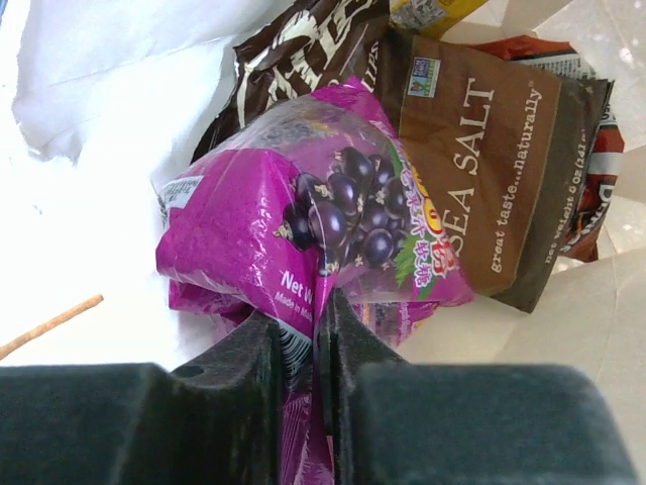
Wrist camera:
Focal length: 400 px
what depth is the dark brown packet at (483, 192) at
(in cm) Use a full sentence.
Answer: The dark brown packet at (483, 192) sits 25.9 centimeters from the camera.
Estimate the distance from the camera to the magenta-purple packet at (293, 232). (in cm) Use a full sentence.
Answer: The camera depth at the magenta-purple packet at (293, 232) is 11.8 centimeters.
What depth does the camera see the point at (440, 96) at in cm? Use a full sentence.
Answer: The camera is separated from the point at (440, 96) by 26.3 centimeters.
